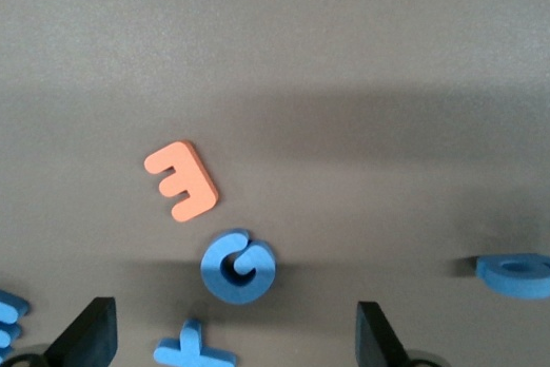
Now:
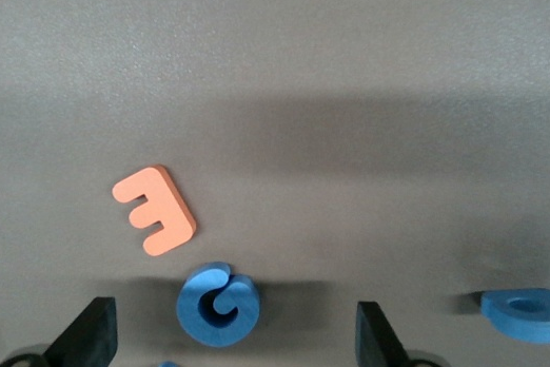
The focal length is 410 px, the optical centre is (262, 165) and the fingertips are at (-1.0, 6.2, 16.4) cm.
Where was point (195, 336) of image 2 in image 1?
[217, 295]
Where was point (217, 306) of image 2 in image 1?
[237, 267]
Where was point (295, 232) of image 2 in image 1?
[308, 202]
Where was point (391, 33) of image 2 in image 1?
[395, 19]
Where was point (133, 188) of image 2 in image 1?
[162, 160]
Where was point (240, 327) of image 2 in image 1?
[258, 286]
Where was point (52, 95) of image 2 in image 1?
[89, 77]
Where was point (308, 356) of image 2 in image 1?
[319, 314]
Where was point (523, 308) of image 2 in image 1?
[514, 269]
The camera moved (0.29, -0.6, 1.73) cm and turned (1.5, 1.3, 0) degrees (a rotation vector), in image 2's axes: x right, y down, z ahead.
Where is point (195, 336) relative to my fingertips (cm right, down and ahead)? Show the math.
In image 1: (217, 295)
Lens distortion: small
With the camera's turn undone = (217, 295) rotated by (-1.5, -1.3, 0) degrees = (207, 307)
Shift in y = 307 - 336 = -29 px
Pixels from centre = 307 - 165 = 142 px
Depth = (focal length * move down - pixels from centre * move ahead) / shift = (410 * (-0.6) - 142 * 1.73) / (-29) = (-246 - 245.66) / (-29) = -491.66 / (-29) = 17.0 cm
Right of the camera = (x - centre x) * depth / focal length = (195 - 262) * 17.0 / 410 = -2.8 cm
Down from the camera = (y - centre y) * depth / focal length = (336 - 165) * 17.0 / 410 = 7.1 cm
Offset = (right, down, depth) - fingertips = (-2.8, 7.1, 17.0) - (-1.0, 6.2, 16.4) = (-1.8, 0.9, 0.6) cm
Would the fingertips close on that exact spot? yes
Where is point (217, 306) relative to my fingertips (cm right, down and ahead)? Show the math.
In image 1: (237, 267)
Lens distortion: small
With the camera's turn undone = (237, 267) rotated by (-1.5, -1.3, 0) degrees = (227, 279)
Shift in y = 279 - 306 = -27 px
Pixels from centre = 279 - 165 = 114 px
Depth = (focal length * move down - pixels from centre * move ahead) / shift = (410 * (-0.6) - 114 * 1.73) / (-27) = (-246 - 197.22) / (-27) = -443.22 / (-27) = 16.4 cm
Right of the camera = (x - centre x) * depth / focal length = (217 - 262) * 16.4 / 410 = -1.8 cm
Down from the camera = (y - centre y) * depth / focal length = (306 - 165) * 16.4 / 410 = 5.6 cm
Offset = (right, down, depth) - fingertips = (-1.8, 5.6, 16.4) - (-1.0, 6.2, 16.4) = (-0.8, -0.6, 0.0) cm
Would the fingertips close on that exact spot? yes
